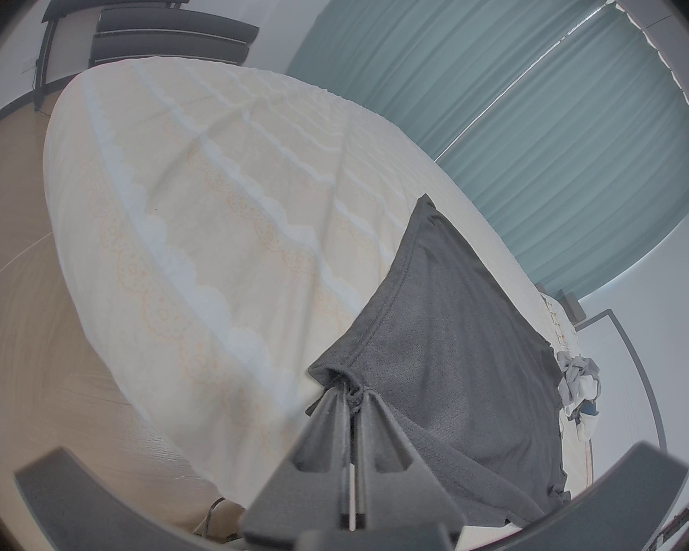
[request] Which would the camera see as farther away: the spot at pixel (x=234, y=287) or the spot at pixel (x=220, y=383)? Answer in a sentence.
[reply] The more distant is the spot at pixel (x=234, y=287).
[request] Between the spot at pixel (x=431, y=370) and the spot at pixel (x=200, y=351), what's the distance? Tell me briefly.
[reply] Around 5.7 inches, point to point.
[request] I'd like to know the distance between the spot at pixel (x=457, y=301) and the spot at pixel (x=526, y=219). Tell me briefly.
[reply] Roughly 64.7 inches.
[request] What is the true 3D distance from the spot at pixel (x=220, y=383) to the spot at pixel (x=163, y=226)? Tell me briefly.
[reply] About 3.5 inches apart.
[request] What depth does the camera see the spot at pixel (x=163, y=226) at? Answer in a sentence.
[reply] It's about 3.7 inches away.
